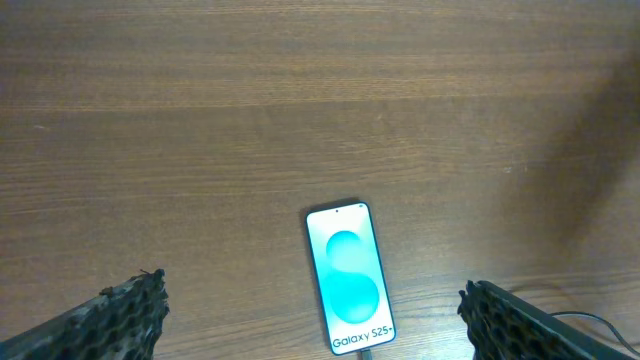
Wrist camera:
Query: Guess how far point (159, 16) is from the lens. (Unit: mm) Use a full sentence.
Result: Point (159, 16) sits 382 mm from the camera.
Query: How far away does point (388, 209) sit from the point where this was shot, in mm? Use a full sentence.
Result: Point (388, 209) sits 391 mm from the camera.
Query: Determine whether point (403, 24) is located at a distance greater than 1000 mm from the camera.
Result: No
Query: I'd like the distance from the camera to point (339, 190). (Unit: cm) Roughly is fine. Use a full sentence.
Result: Along the camera's viewing axis, point (339, 190) is 39 cm out.
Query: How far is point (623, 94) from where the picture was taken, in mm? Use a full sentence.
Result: The estimated depth of point (623, 94) from the camera is 475 mm.
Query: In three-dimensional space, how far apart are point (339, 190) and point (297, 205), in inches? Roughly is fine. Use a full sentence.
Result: The segment joining point (339, 190) and point (297, 205) has a length of 2 in.
